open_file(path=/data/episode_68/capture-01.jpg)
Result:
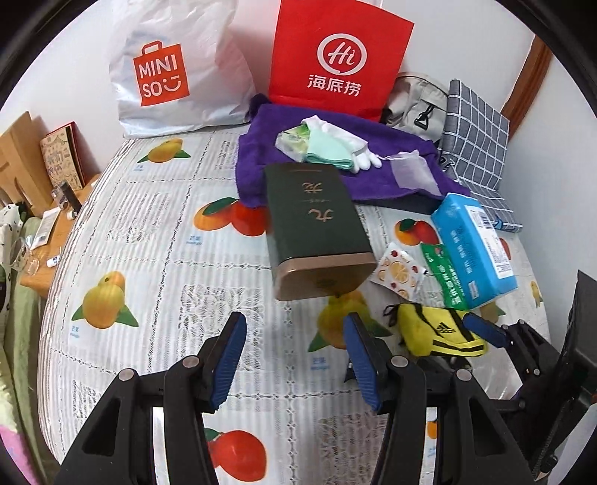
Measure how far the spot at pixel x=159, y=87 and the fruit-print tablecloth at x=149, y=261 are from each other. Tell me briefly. 250 millimetres or so.
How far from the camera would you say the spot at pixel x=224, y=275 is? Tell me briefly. It's about 212 millimetres away.
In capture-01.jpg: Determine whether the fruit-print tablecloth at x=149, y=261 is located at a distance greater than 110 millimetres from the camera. Yep.
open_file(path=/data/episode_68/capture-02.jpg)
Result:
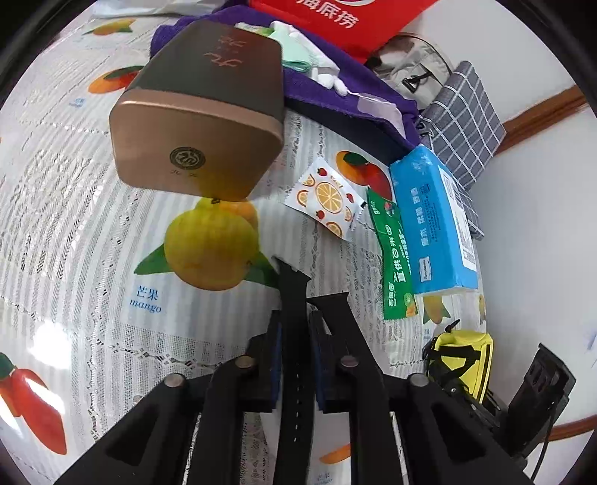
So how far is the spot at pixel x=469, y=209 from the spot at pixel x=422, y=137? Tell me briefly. ~186 millimetres
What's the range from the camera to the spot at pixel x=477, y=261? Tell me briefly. Roughly 404 millimetres from the viewpoint.
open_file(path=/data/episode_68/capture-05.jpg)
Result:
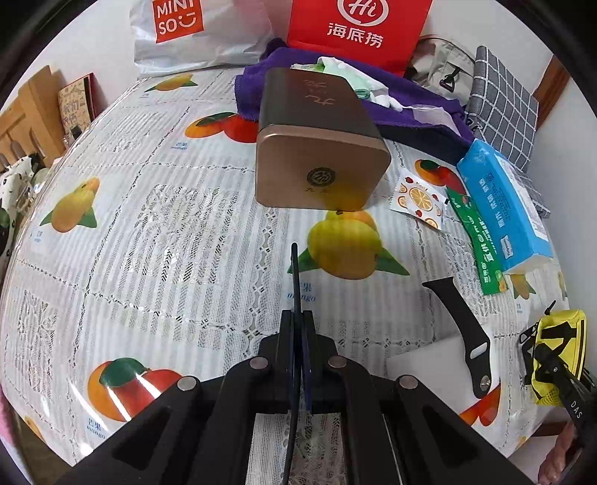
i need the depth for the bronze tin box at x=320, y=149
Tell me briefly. Its depth is about 116 millimetres.
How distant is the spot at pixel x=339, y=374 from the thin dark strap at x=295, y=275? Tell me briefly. The distance is about 69 millimetres.
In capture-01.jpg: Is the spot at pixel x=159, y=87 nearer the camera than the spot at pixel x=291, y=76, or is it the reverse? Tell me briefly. The spot at pixel x=159, y=87 is closest.
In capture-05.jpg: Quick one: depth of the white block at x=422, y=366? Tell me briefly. About 125 millimetres from the camera.
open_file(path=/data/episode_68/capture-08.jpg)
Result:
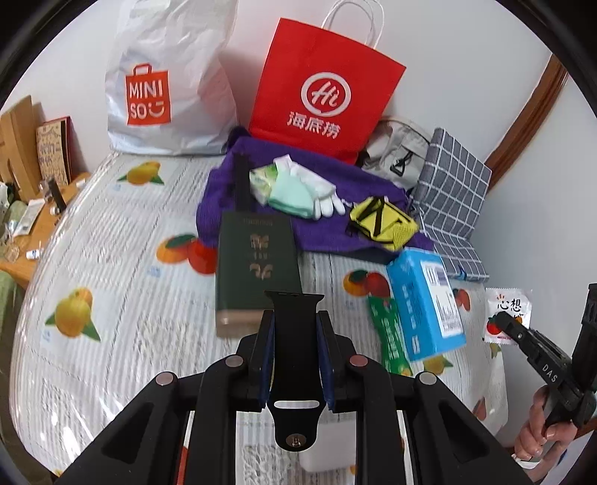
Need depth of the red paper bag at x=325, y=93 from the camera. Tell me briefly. The camera is 312 millimetres from the red paper bag at x=325, y=93.
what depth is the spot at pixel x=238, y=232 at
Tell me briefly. 220 millimetres, roughly.
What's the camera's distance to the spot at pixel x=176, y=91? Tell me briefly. Approximately 219 millimetres.
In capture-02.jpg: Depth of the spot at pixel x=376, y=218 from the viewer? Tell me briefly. Around 201 millimetres.
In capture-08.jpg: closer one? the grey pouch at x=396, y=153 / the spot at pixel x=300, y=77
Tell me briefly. The spot at pixel x=300, y=77 is closer.
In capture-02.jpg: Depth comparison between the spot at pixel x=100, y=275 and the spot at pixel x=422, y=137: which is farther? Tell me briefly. It would be the spot at pixel x=422, y=137.
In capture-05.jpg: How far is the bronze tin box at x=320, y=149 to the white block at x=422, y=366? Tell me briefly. approx 150 millimetres
